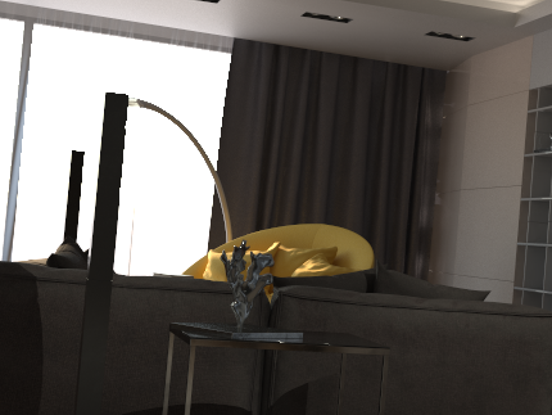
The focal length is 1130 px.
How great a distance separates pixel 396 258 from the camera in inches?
398

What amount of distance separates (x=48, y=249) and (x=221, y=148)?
1632 mm

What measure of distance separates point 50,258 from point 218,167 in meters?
5.15

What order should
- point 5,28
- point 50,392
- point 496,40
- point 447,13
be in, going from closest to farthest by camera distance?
point 50,392
point 447,13
point 496,40
point 5,28

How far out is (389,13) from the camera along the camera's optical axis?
7867mm

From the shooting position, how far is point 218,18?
28.6ft

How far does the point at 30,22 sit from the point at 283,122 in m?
2.21

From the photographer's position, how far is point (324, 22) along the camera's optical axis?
8.44m

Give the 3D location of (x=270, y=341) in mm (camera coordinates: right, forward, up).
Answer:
(-15, 3309, -388)

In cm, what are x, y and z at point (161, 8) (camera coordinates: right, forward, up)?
(-84, 856, 148)

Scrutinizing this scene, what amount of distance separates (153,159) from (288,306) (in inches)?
236

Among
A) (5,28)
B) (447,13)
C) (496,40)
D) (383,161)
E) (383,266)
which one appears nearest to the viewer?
(383,266)

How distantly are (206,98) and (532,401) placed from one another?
633cm

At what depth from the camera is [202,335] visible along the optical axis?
130 inches

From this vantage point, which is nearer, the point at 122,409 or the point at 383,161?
the point at 122,409

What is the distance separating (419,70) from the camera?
33.1 ft

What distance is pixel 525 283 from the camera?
7.84 meters

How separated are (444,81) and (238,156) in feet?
6.73

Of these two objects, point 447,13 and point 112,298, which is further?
point 447,13

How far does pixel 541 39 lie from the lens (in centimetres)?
792

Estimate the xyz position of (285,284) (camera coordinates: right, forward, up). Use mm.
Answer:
(39, 4248, -288)

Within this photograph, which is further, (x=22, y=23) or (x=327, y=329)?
(x=22, y=23)

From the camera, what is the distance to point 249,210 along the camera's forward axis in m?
9.61
